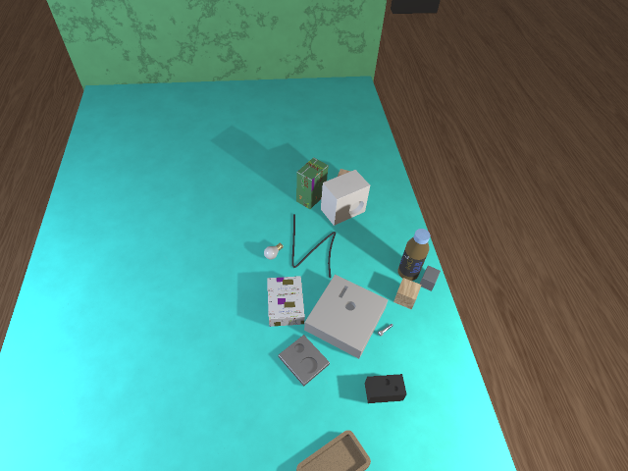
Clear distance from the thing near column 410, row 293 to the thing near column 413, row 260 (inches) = 1.0 inches
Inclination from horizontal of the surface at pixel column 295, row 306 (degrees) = 0°
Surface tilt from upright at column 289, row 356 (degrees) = 90°
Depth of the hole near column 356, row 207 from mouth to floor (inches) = 0.5 inches
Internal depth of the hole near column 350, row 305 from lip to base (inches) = 0.4 inches
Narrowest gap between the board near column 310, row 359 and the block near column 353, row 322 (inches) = 0.5 inches
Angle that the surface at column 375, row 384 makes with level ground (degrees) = 0°
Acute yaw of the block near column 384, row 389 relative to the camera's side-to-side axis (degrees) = 5°
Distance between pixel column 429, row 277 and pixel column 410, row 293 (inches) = 2.6 inches
